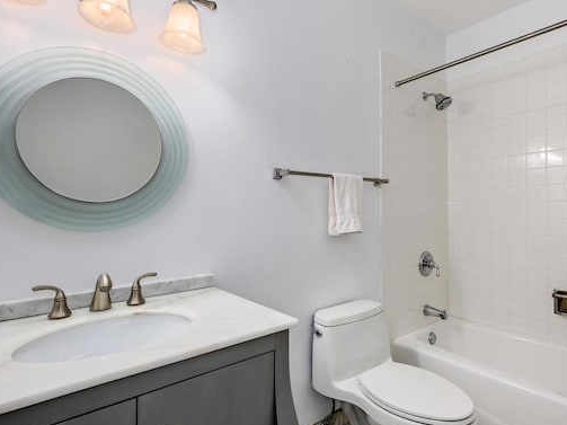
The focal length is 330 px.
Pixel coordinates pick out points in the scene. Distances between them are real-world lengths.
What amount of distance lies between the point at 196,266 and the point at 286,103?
83 centimetres

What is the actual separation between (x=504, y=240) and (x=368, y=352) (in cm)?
130

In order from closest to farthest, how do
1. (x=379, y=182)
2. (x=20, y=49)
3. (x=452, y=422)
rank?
(x=20, y=49) < (x=452, y=422) < (x=379, y=182)

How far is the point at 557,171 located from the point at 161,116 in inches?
87.2

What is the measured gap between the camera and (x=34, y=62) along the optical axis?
3.12 ft

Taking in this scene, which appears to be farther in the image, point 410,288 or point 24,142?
point 410,288

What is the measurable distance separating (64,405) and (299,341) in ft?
3.66

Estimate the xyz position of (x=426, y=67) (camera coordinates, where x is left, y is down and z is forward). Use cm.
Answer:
(-102, -103, 225)

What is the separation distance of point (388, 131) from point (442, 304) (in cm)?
133

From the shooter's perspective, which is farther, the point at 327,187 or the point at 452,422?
the point at 327,187

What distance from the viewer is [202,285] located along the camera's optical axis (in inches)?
49.3

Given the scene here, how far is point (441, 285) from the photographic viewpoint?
237cm

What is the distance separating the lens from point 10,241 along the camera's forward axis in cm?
94

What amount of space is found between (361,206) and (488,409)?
3.80ft

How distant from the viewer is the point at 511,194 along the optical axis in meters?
2.12

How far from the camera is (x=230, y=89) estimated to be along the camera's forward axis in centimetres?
133

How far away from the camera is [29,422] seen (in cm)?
57

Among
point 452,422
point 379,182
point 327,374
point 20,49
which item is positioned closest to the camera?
point 20,49

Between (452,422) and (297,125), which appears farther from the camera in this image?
(297,125)

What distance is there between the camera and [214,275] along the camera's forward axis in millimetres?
1299

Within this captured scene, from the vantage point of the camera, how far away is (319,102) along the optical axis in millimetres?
1642

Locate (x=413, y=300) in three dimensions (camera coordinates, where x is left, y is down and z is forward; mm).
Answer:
(-846, 567, 2138)

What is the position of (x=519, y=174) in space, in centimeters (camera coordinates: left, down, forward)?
(-153, -25, 208)
